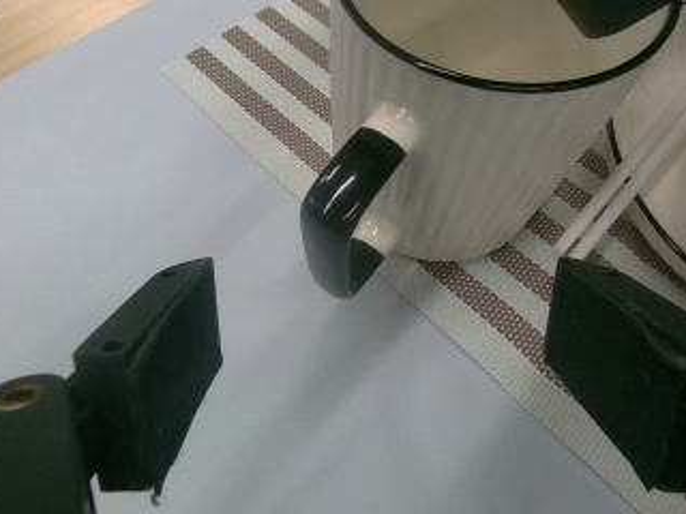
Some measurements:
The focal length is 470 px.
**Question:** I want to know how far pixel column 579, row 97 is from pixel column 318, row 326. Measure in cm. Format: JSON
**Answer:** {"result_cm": 11.4}

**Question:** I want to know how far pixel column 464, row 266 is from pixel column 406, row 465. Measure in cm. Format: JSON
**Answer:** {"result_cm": 7.9}

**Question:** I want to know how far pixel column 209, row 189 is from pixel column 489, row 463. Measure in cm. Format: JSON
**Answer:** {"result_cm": 15.3}

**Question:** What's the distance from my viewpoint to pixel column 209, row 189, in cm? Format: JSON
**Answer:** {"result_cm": 20.2}

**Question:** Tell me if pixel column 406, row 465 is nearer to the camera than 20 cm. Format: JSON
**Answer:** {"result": true}

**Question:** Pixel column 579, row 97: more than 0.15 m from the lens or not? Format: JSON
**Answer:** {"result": false}

